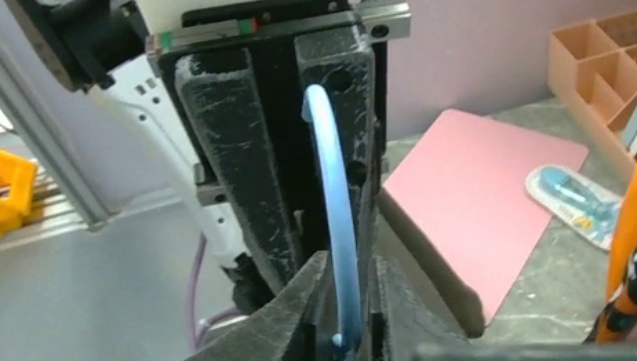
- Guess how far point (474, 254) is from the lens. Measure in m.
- 0.68 metres
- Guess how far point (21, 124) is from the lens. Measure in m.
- 0.75 metres
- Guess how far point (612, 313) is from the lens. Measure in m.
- 0.46 metres
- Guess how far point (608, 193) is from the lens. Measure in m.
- 0.70 metres
